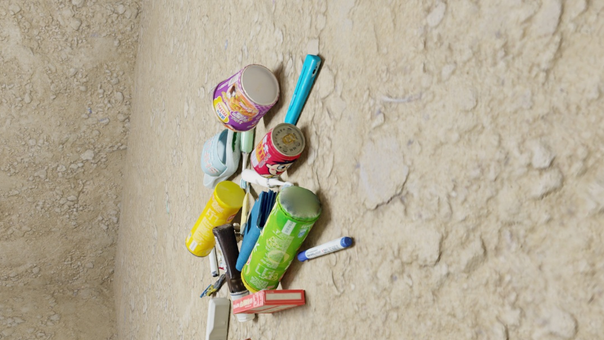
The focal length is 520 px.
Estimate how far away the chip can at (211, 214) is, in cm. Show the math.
Edges: (236, 183), (195, 255)
Real size across the view ≈ 18.7 cm
Apparent size = √((236 - 195)² + (255 - 183)²) = 83 px
Distance = focal length × real size / apparent size = 520 × 18.7 / 83 = 117.2 cm
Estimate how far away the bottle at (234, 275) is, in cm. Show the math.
Edges: (222, 225), (246, 321)
Real size across the view ≈ 19.8 cm
Apparent size = √((246 - 222)² + (321 - 225)²) = 99 px
Distance = focal length × real size / apparent size = 520 × 19.8 / 99 = 104.0 cm
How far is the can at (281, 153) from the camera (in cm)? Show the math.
Edges: (299, 129), (256, 172)
Real size across the view ≈ 10.3 cm
Apparent size = √((299 - 256)² + (172 - 129)²) = 61 px
Distance = focal length × real size / apparent size = 520 × 10.3 / 61 = 87.8 cm
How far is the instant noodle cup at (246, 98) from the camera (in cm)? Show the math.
Edges: (220, 122), (271, 71)
Real size across the view ≈ 13.5 cm
Apparent size = √((271 - 220)² + (122 - 71)²) = 72 px
Distance = focal length × real size / apparent size = 520 × 13.5 / 72 = 97.5 cm
